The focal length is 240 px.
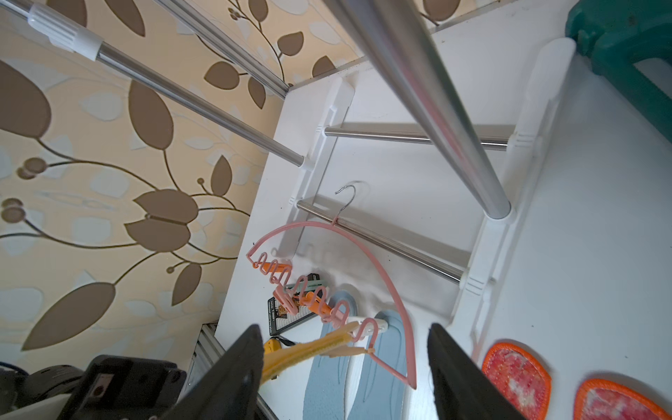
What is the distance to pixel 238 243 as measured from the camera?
76.6 centimetres

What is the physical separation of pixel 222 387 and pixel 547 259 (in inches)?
12.30

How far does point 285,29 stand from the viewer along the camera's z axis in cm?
55.1

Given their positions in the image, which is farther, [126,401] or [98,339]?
[98,339]

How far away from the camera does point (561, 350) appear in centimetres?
22.7

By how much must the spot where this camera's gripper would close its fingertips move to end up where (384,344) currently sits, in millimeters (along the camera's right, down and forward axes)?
(60, 135, 241)

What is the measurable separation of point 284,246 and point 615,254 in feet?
1.555

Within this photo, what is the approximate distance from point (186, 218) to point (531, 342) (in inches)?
29.72

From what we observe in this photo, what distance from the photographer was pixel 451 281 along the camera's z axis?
30.4 centimetres

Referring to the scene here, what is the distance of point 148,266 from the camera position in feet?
1.977

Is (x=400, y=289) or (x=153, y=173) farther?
(x=153, y=173)

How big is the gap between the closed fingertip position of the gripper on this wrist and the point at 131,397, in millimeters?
213

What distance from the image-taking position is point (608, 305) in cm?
21.5

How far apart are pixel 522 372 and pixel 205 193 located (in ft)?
2.456

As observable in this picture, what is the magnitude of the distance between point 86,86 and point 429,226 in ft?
2.387

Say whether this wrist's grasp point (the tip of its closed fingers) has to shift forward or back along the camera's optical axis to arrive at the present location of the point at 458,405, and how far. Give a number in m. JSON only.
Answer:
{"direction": "back", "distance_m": 0.019}

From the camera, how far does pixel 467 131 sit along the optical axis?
0.419 feet

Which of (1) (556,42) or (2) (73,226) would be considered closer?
(1) (556,42)

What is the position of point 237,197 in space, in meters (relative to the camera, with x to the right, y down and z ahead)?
(-0.329, -0.025, 0.747)

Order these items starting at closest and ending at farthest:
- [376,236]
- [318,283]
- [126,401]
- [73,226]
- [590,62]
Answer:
1. [126,401]
2. [590,62]
3. [376,236]
4. [318,283]
5. [73,226]

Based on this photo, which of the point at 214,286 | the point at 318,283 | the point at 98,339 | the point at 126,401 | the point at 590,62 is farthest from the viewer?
the point at 214,286

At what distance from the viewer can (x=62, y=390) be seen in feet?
0.584

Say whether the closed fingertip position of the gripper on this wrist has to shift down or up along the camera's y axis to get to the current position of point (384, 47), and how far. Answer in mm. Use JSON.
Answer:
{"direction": "up", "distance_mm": 103}

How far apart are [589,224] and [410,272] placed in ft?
0.643

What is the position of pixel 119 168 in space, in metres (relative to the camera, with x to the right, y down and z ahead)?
(-0.513, -0.080, 0.541)

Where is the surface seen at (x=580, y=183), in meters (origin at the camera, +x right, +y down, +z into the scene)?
(0.253, -0.021, 0.248)

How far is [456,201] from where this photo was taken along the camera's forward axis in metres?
0.325
